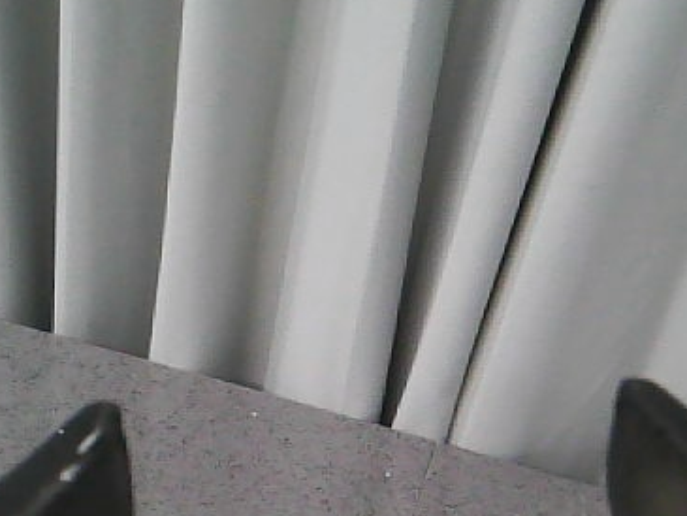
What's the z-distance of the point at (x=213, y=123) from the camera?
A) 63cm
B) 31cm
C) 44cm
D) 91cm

A

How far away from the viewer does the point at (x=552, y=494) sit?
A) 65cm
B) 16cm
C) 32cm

A

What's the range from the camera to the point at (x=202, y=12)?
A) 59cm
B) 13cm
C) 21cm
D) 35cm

A

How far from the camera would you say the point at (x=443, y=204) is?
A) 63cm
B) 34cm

A

